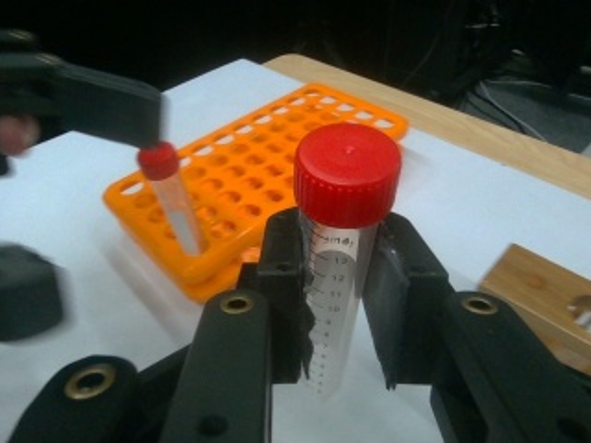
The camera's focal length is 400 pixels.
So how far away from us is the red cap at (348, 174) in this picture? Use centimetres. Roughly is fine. About 6 cm
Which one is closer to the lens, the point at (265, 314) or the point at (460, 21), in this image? The point at (265, 314)
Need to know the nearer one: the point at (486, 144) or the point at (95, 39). The point at (486, 144)
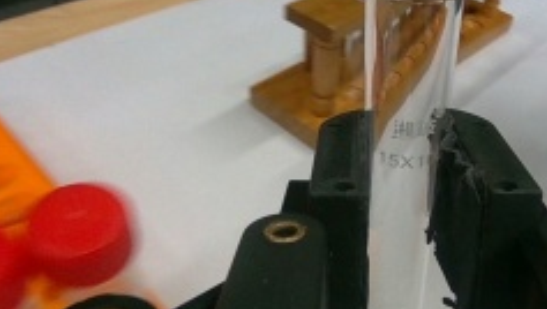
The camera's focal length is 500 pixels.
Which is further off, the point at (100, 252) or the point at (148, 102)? The point at (148, 102)
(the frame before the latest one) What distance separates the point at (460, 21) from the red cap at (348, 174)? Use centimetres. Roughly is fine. About 161 cm
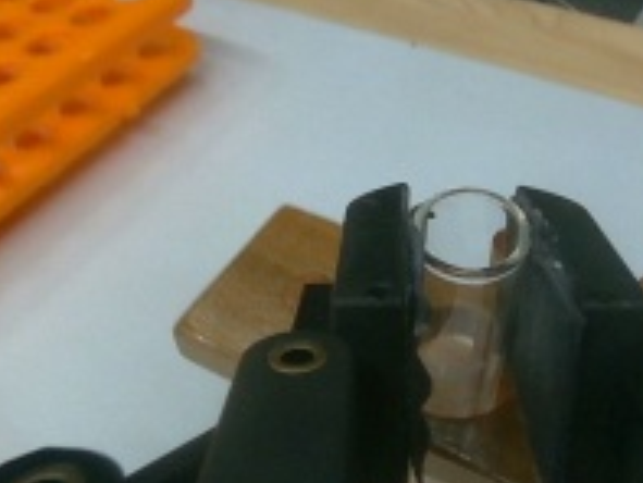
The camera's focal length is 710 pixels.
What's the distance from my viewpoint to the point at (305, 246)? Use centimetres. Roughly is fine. About 13 cm
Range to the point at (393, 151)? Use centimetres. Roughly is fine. About 28 cm
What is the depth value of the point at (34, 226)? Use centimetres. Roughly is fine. About 27 cm
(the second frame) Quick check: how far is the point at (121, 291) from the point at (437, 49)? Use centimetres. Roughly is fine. About 9 cm
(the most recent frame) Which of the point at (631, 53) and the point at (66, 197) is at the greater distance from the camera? The point at (631, 53)
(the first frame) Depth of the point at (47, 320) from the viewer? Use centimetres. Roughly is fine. About 9 cm
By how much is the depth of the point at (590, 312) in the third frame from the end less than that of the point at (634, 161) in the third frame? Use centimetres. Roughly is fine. 9 cm
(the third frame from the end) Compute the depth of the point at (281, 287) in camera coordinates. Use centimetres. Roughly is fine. About 7 cm
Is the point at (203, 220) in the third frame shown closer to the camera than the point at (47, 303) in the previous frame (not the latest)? No
